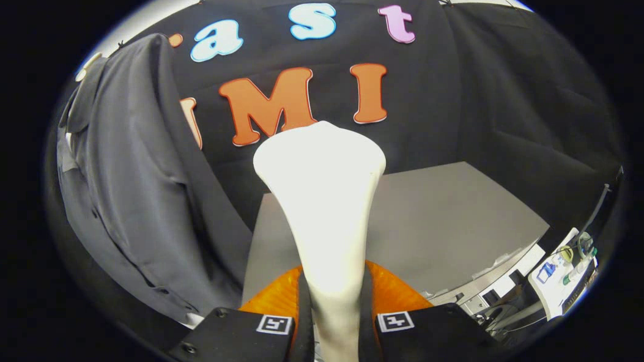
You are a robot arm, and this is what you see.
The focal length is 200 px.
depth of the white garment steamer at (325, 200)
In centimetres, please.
11.6 centimetres from the camera.
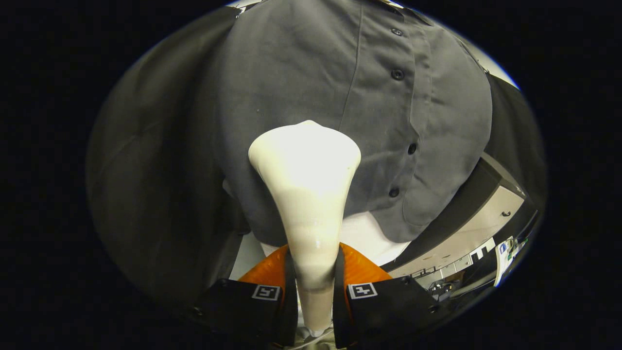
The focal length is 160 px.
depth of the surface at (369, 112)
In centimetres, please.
15.1 centimetres from the camera.
